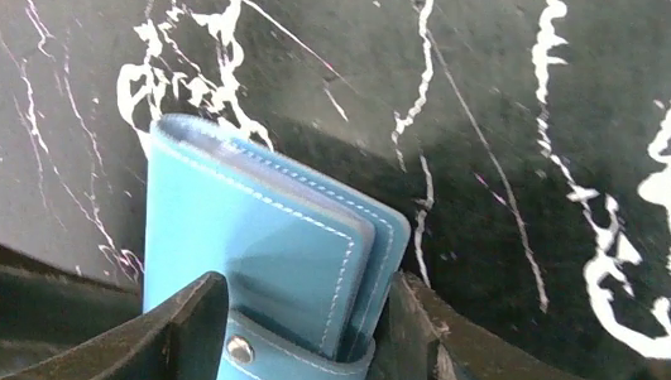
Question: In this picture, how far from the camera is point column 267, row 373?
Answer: I'd say 158 millimeters.

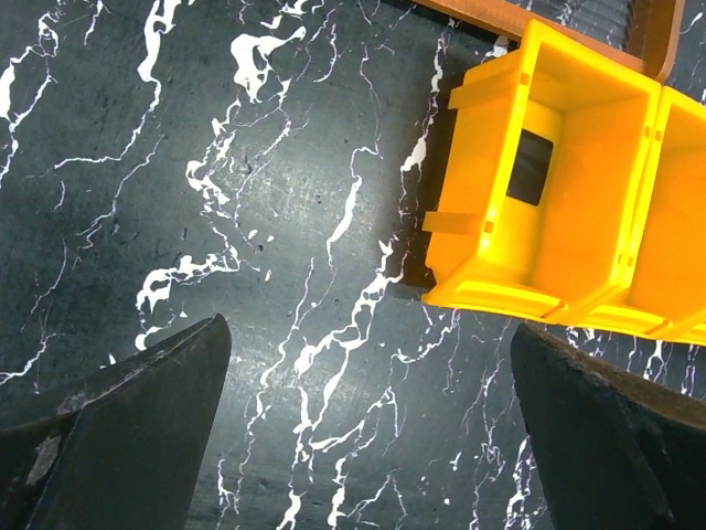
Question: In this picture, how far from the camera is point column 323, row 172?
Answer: I'd say 318 millimeters.

